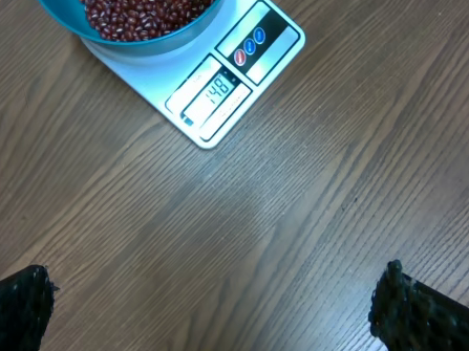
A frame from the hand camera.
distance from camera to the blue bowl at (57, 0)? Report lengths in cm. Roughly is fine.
27
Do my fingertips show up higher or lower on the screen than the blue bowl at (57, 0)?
lower
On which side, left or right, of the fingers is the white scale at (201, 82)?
left
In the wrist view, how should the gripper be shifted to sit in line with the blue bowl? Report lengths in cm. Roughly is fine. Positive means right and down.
[-13, -7]
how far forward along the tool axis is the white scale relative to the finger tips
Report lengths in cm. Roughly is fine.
25
